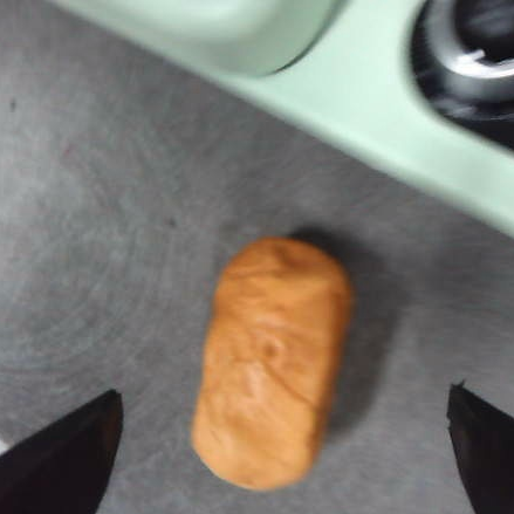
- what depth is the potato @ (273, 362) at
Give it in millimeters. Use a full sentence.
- Along the camera's viewing axis, the potato @ (273, 362) is 180 mm out.
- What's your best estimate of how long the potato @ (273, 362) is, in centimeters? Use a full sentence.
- Based on the photo, the length of the potato @ (273, 362) is estimated at 9.0 cm.
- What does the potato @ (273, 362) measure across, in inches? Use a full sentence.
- The physical width of the potato @ (273, 362) comes out to 1.9 in.
